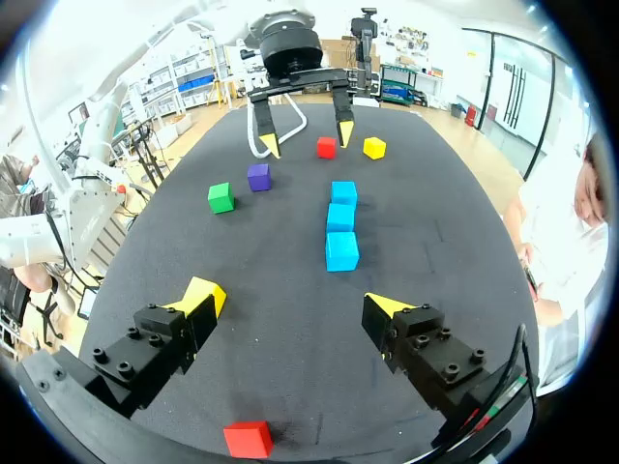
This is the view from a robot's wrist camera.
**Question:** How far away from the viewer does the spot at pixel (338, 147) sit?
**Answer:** 38.5 cm

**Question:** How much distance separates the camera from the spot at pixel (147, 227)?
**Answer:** 27.5 cm

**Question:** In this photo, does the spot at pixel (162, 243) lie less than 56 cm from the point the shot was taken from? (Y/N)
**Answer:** Y

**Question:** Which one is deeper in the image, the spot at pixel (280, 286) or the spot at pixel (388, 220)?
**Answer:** the spot at pixel (388, 220)

